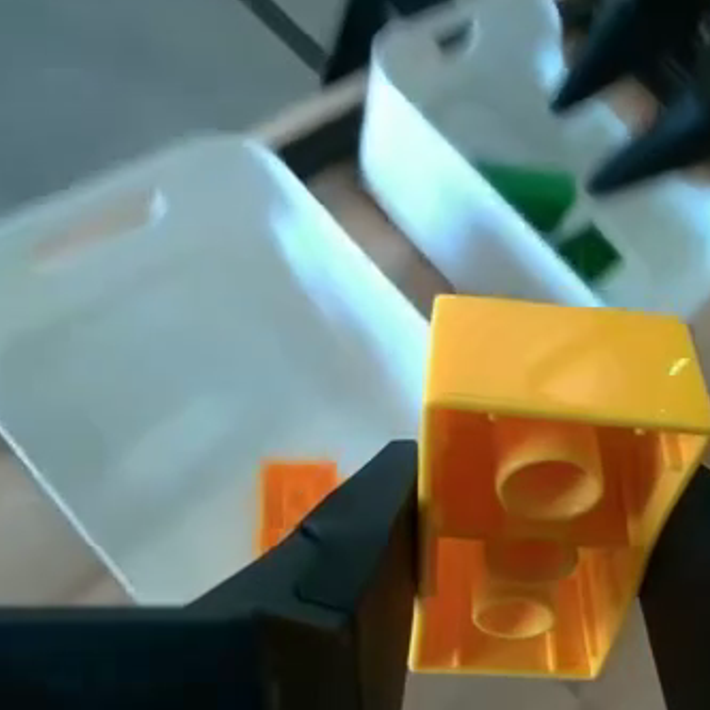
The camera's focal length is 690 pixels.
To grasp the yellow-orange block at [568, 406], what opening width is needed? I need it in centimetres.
3.0 cm
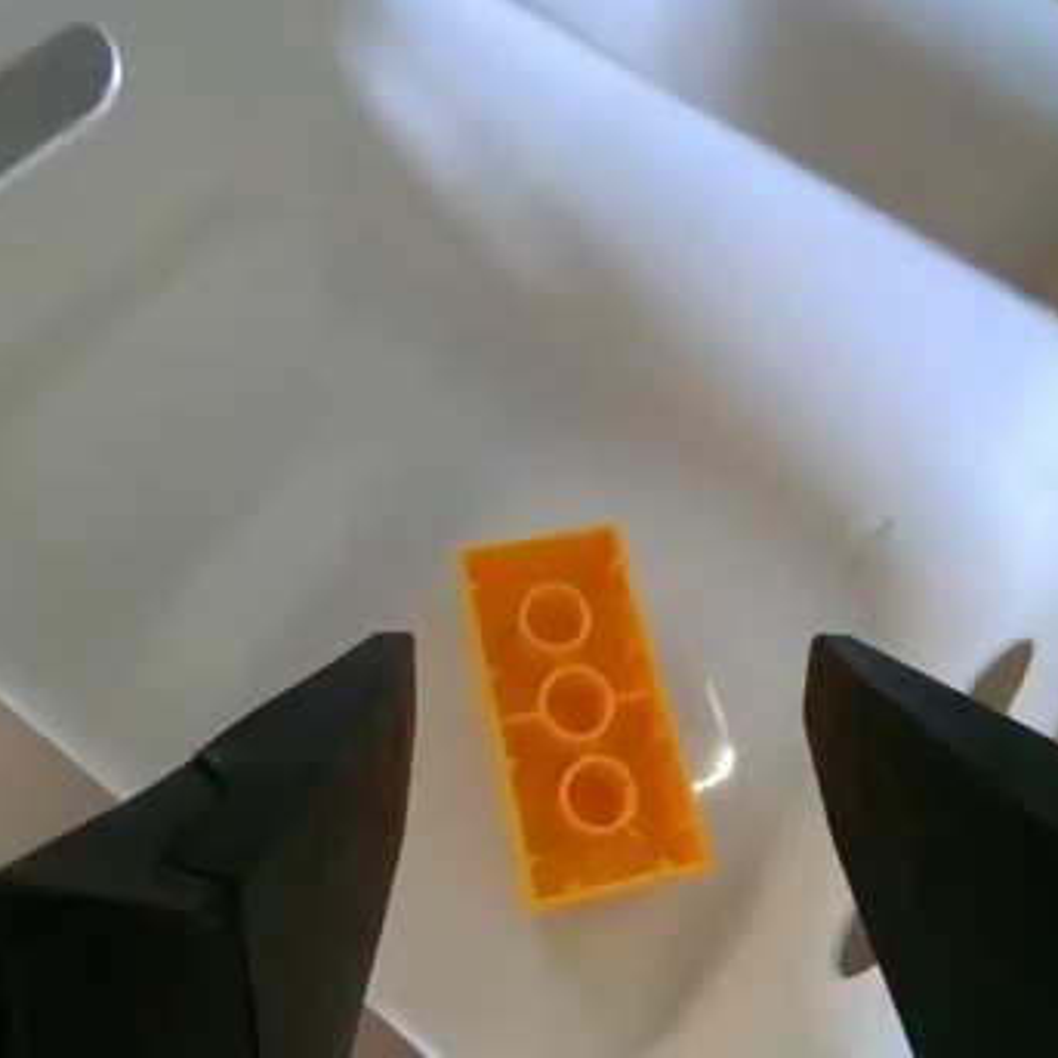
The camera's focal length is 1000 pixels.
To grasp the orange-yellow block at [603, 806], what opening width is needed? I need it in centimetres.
2.9 cm
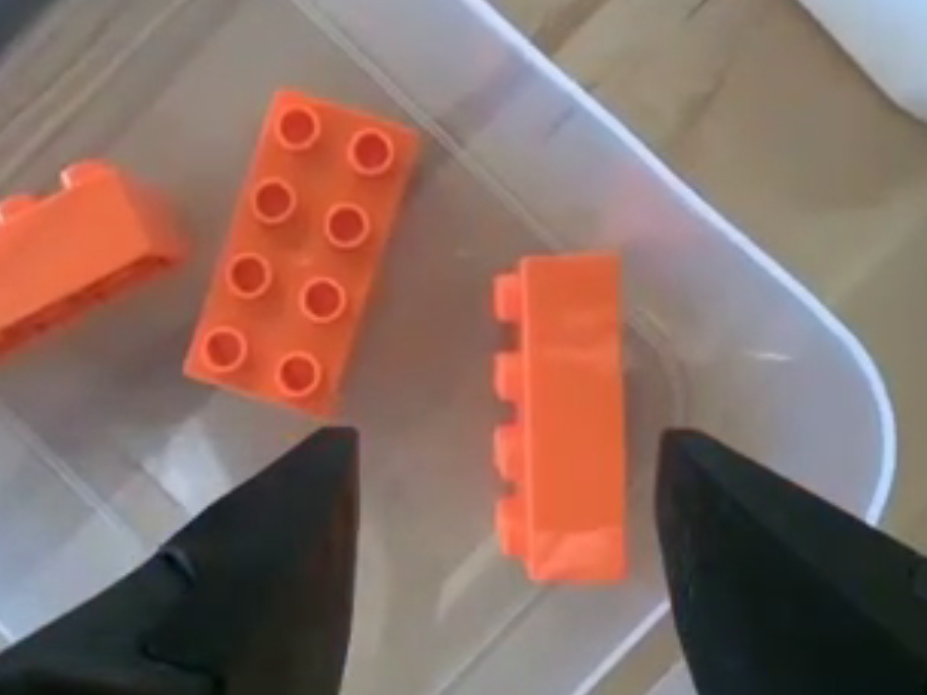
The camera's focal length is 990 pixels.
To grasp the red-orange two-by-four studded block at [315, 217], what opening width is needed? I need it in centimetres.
3.1 cm
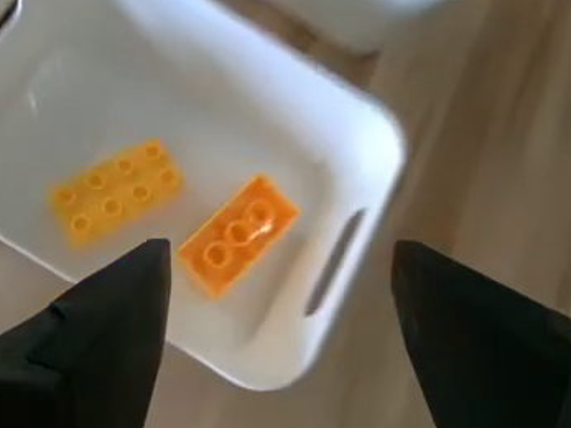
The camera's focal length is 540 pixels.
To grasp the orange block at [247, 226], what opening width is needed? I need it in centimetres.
3.2 cm
